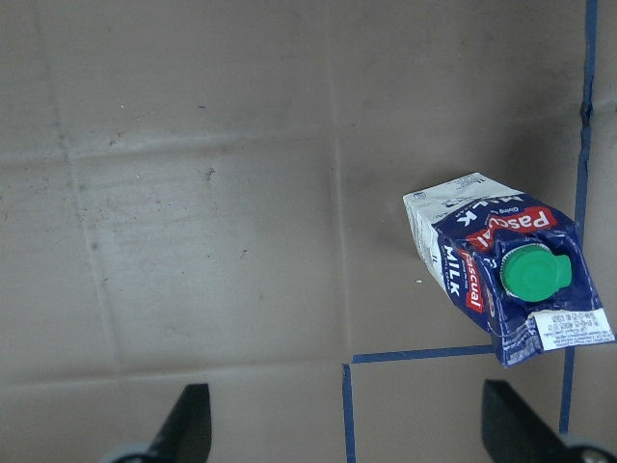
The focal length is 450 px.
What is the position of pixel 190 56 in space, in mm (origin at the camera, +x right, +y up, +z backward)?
(-106, 157, -397)

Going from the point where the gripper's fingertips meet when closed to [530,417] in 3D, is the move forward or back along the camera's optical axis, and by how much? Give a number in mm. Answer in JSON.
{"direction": "back", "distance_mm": 41}

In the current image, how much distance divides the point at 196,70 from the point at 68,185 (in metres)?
0.165

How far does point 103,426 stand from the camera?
0.499 meters

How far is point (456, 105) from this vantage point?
1.334 feet

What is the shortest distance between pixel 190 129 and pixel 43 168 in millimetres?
147

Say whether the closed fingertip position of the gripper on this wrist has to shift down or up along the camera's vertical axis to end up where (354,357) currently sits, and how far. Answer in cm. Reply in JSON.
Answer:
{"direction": "down", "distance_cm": 7.4}

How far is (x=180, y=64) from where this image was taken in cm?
39.9

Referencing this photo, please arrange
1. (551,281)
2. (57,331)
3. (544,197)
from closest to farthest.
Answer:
(551,281) < (544,197) < (57,331)

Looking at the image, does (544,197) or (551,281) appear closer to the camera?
(551,281)

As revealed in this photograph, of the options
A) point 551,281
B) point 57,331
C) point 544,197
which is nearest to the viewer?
point 551,281

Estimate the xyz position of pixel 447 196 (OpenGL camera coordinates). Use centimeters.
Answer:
(12.0, 3.2, -38.8)

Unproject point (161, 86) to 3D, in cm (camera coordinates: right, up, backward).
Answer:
(-13.4, 13.2, -40.4)

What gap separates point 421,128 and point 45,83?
0.345 meters

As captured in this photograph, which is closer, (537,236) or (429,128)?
(537,236)

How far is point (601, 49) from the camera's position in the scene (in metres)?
0.393

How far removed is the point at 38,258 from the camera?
44.7 centimetres

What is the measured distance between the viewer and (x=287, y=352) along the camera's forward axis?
47.2 cm

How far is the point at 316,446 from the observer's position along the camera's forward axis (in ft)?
1.654

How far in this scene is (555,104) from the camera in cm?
40.5

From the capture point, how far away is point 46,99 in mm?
407

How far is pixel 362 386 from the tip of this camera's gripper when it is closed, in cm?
34.3

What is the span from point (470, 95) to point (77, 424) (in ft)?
1.759

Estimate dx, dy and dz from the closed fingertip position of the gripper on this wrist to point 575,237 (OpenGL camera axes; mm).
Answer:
(136, 55, -89)

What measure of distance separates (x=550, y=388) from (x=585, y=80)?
0.317 m

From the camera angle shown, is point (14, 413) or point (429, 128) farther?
point (14, 413)

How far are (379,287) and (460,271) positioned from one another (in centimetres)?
14.8
